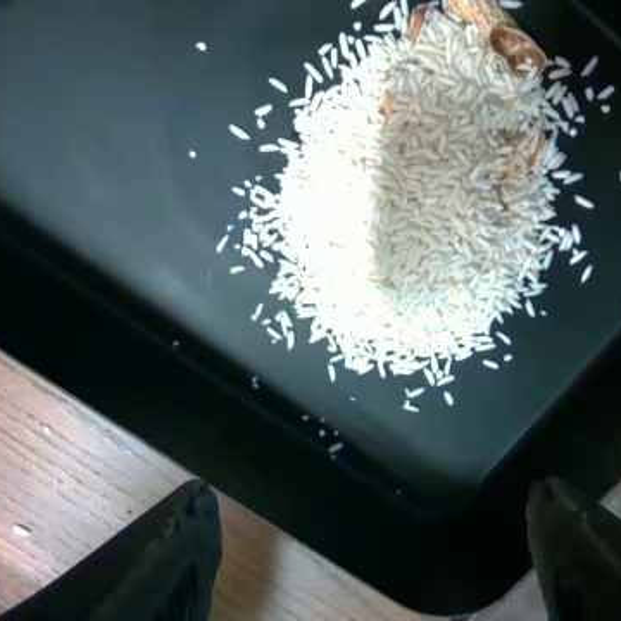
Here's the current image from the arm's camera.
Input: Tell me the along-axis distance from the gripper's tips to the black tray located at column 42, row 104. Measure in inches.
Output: Approximately 4.5 inches.
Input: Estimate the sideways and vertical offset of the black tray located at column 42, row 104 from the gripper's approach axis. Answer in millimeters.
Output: To center the black tray located at column 42, row 104 on the tool axis, the gripper moves 103 millimeters left and 54 millimeters up.
